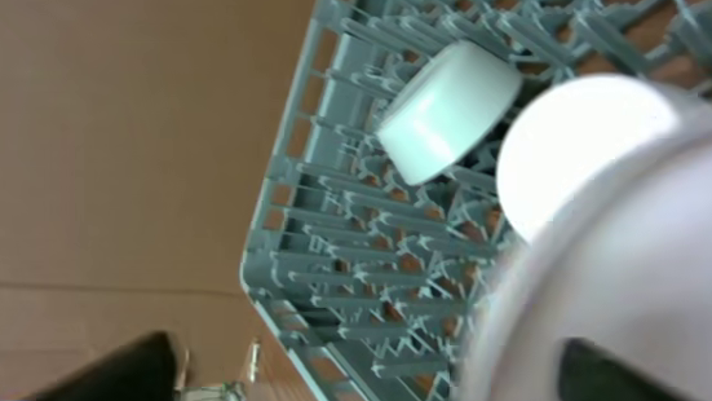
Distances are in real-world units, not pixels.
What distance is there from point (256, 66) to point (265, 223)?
218mm

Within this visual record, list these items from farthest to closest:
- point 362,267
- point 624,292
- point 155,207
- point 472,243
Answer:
1. point 155,207
2. point 362,267
3. point 472,243
4. point 624,292

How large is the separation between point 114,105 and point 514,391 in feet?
1.714

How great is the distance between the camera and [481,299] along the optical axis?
33.7 centimetres

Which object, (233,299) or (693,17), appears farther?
(233,299)

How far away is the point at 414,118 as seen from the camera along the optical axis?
0.955ft

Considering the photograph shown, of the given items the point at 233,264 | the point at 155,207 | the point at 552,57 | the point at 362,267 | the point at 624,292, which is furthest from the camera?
the point at 233,264

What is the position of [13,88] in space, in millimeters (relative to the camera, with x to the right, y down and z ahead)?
(-354, -116, 442)

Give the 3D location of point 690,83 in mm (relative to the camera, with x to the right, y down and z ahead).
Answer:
(204, -71, 249)

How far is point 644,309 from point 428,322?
25.2 cm

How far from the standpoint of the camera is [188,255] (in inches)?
22.69

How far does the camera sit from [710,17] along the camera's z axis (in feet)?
0.659

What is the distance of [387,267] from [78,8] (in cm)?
43.0

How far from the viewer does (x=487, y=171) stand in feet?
1.110

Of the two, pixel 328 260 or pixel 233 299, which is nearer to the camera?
pixel 328 260

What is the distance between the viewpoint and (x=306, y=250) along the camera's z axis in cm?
52.8

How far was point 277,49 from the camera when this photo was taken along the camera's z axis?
58.4 cm

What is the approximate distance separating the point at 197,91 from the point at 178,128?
53 millimetres

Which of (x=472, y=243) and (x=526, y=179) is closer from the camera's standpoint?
(x=526, y=179)

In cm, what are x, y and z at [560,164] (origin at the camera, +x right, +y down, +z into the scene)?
(10.9, -1.9, 22.1)

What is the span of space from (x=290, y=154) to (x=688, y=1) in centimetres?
38.6

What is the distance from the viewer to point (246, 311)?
64.0cm

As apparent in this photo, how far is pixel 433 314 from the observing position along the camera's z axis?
358 millimetres
